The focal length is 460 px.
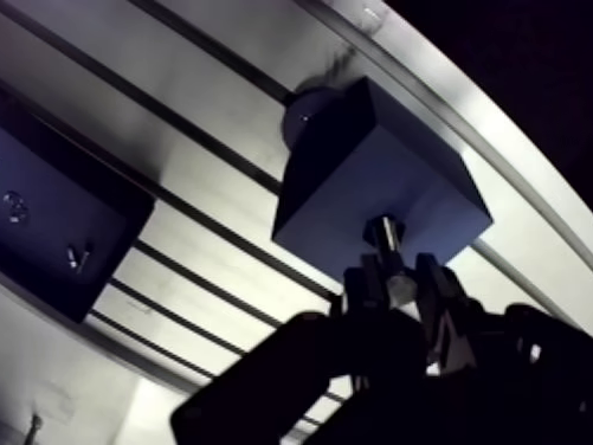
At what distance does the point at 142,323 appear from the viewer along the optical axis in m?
0.36

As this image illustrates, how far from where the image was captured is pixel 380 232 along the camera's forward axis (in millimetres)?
194

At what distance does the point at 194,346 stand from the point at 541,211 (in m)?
0.29

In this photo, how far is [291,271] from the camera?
320 mm

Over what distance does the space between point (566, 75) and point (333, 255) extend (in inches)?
47.99

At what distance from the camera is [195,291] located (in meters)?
0.33

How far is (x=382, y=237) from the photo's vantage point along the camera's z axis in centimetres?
19.2

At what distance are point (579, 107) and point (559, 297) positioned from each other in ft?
3.60

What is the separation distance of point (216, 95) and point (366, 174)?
0.11 m

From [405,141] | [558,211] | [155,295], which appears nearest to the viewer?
[405,141]

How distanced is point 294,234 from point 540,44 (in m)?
1.17

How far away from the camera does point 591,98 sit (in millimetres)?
1100

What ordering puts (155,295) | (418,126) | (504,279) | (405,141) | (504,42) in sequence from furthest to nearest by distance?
(504,42) > (155,295) > (504,279) > (418,126) > (405,141)

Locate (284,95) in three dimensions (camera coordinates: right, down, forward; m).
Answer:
(-0.007, -0.071, 0.249)

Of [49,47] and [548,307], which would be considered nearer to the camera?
[49,47]

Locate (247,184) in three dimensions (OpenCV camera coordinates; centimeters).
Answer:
(-3.0, -2.3, 27.6)

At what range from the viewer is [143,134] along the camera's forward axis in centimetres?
26.1

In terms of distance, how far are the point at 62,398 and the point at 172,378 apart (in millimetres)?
161

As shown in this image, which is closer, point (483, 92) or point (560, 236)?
point (483, 92)

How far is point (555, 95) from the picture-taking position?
1114 millimetres

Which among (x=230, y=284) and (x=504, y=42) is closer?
(x=230, y=284)

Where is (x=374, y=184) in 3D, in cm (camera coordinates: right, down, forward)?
(3.3, -1.6, 18.9)

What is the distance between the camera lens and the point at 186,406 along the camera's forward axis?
0.09m
